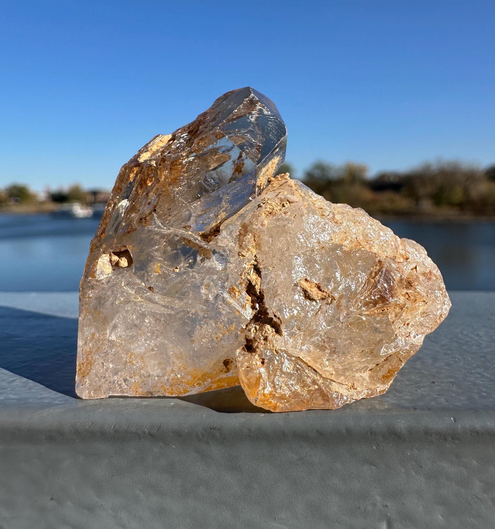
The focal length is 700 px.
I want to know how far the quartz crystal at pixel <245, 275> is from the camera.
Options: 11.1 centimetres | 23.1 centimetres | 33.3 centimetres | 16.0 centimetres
11.1 centimetres
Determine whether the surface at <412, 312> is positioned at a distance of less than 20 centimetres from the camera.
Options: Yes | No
Yes
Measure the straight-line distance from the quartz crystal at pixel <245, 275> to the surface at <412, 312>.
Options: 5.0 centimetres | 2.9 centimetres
2.9 centimetres
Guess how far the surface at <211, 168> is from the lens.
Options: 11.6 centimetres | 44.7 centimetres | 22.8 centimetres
11.6 centimetres
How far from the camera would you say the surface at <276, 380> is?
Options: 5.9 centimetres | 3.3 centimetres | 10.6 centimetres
10.6 centimetres
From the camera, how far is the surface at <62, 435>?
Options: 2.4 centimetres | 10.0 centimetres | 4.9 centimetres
10.0 centimetres
